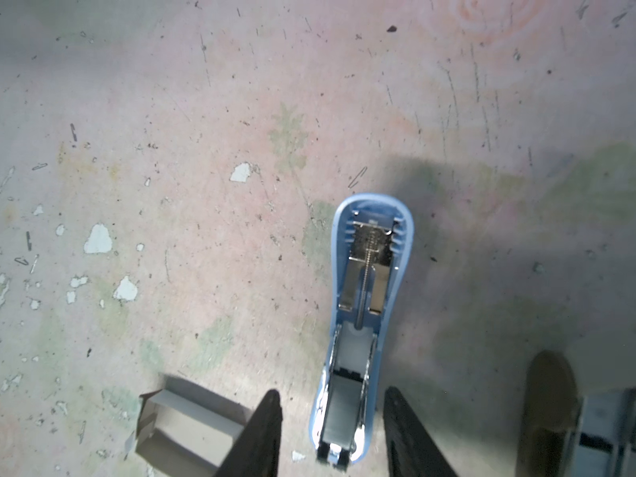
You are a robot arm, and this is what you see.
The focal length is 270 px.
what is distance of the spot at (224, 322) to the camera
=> Depth: 0.143 meters.
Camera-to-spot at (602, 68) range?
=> I'd estimate 0.109 meters.
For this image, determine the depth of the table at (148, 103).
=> The table at (148, 103) sits about 0.167 meters away.
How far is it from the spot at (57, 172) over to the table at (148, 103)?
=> Straight line: 0.076 meters.
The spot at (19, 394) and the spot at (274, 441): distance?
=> About 0.204 meters, straight-line.
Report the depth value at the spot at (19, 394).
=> Roughly 0.175 meters.
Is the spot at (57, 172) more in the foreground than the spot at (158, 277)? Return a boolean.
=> false
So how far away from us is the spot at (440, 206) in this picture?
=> Looks like 0.121 meters.
